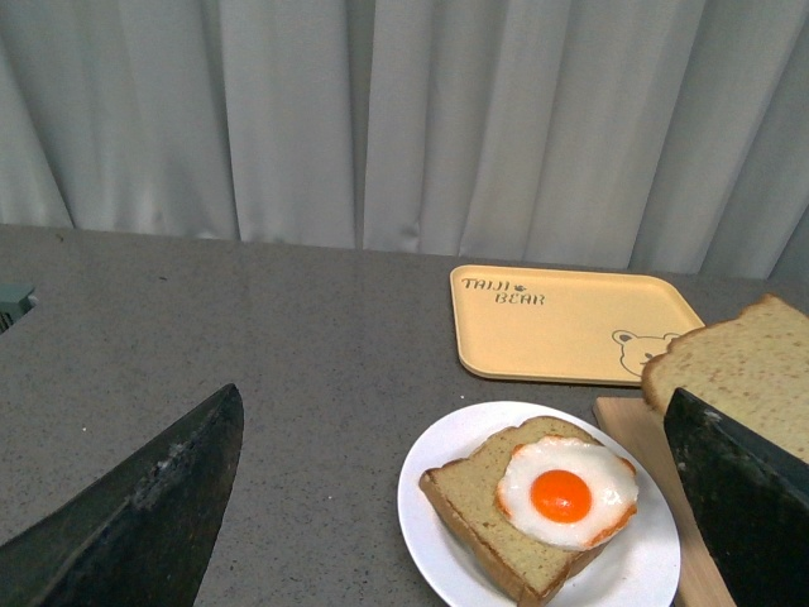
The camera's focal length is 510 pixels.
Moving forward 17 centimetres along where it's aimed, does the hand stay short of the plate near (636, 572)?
No.

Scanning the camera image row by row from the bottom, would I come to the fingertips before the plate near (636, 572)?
No.

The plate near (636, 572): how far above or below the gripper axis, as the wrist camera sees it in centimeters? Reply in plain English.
In the gripper's own frame, the plate near (636, 572)'s up/down displacement from the approach line is 25.0 centimetres down.

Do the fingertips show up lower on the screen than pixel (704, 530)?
No.

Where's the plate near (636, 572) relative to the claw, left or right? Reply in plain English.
To reach the plate near (636, 572), the hand has to go right.

